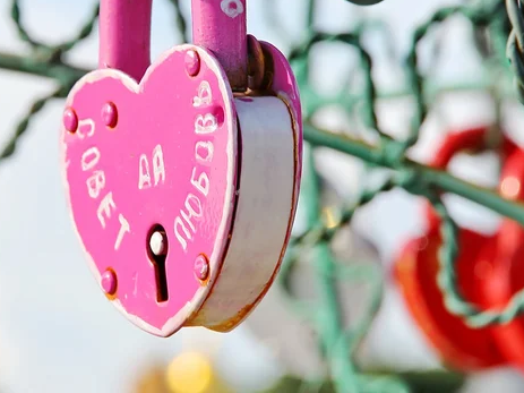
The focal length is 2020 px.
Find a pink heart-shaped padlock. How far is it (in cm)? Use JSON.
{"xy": [181, 133], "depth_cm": 50.7}
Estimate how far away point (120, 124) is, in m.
0.533
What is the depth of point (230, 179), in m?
0.491
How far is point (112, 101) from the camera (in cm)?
53.8
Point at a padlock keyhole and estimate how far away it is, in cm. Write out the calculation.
Position in the image: (159, 261)
Endpoints: (156, 225), (162, 302)
Span in the image = √((162 − 156)² + (302 − 225)²) = 77 px
Physical span ≈ 2.0 cm
Depth = focal length × physical span / span in the image = 2020 × 2.0 / 77 = 52.5 cm
